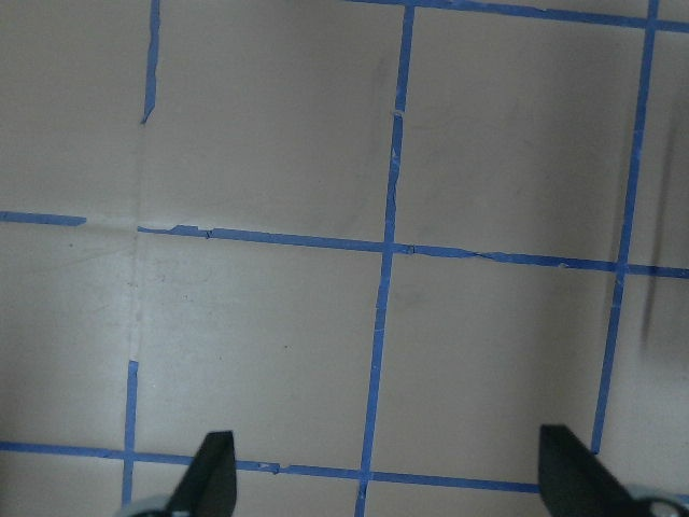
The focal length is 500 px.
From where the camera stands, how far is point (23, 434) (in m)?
0.51

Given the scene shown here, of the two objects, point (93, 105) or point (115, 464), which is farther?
point (115, 464)

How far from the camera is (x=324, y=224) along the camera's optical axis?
1.627 ft

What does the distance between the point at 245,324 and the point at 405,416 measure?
18.9 cm

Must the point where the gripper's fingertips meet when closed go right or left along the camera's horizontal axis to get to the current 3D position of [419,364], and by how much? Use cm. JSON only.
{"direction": "right", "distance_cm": 6.0}

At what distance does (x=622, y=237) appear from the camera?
0.50m

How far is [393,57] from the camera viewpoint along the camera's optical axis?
1.581ft

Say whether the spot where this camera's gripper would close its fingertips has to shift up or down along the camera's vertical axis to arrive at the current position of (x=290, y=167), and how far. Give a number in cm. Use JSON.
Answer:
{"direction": "up", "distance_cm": 14.6}

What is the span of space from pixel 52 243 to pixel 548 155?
19.72 inches

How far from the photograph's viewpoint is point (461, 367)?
51.1 cm

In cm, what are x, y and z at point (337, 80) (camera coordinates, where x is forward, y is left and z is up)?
(48.3, 1.3, 17.0)

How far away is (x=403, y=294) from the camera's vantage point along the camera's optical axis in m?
0.50

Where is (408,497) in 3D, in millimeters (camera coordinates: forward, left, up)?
(523, -61, -254)

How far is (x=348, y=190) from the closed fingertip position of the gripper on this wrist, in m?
0.36

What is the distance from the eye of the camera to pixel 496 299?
19.87 inches

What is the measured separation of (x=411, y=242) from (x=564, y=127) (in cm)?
18.8

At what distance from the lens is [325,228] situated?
496 millimetres

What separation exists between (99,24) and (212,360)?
34.6cm

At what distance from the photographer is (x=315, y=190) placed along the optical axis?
493 millimetres

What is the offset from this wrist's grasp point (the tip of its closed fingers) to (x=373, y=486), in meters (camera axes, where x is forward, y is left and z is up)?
(0.362, -0.013, -0.182)

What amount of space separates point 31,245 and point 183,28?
0.26 meters

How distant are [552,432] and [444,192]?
14.77 inches

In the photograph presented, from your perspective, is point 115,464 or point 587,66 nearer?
point 587,66

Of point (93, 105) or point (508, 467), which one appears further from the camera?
point (508, 467)

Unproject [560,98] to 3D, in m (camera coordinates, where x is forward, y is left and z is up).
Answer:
(0.487, -0.206, 0.153)
